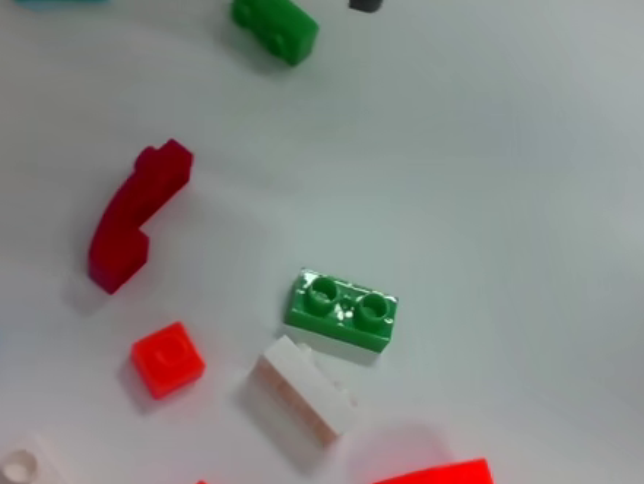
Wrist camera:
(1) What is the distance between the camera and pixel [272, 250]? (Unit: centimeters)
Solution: The camera is 27.9 cm from pixel [272, 250].
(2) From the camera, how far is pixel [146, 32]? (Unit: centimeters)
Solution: Maybe 30.5 cm.
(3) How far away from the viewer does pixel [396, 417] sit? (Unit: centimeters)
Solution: Roughly 26.3 cm.
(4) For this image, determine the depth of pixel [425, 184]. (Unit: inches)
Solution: Roughly 12.0 in from the viewpoint.
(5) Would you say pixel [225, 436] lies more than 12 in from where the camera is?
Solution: No
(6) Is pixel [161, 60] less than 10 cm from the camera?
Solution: No
